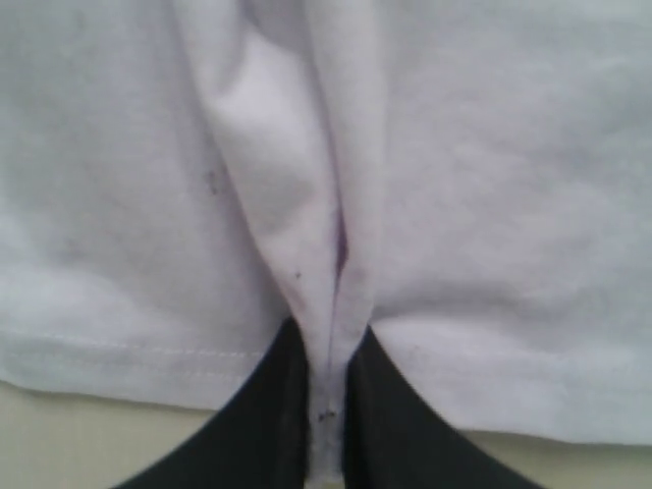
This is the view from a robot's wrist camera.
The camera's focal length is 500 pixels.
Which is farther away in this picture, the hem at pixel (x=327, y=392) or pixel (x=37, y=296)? Pixel (x=37, y=296), by depth.
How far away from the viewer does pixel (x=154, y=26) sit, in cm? Approximately 10.3 cm.
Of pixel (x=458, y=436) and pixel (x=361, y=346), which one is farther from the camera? Pixel (x=361, y=346), by depth.
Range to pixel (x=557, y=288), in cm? 11.6 cm, roughly.
